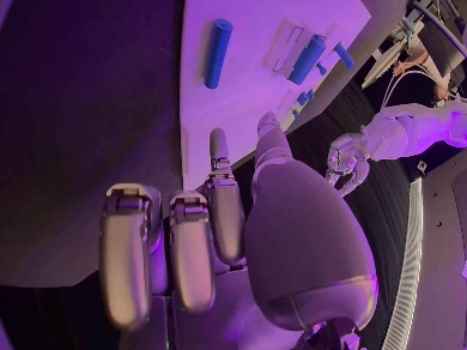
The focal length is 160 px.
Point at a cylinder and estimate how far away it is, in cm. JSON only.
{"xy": [217, 50], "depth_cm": 10.6}
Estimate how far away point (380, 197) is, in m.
1.431
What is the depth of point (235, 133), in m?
0.292
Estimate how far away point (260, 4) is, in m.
0.110
